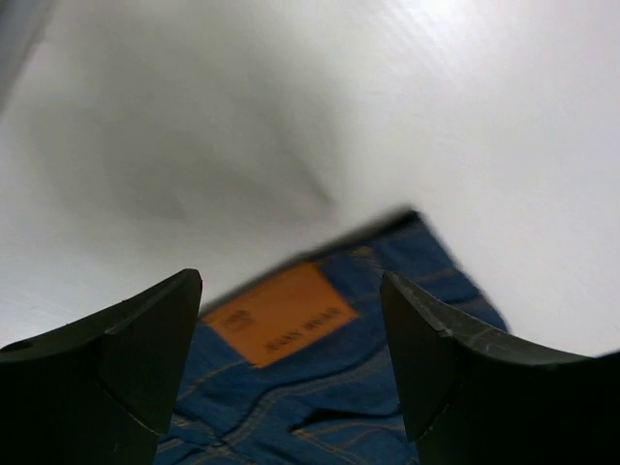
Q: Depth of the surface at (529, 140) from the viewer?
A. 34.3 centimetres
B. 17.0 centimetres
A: B
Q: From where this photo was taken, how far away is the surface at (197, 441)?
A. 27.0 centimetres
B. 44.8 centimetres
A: A
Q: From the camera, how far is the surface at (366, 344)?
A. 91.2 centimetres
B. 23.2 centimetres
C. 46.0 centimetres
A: B
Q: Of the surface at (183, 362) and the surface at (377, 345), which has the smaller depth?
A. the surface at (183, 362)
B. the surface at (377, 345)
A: A
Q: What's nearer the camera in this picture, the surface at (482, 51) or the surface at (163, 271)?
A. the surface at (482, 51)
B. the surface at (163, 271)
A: A
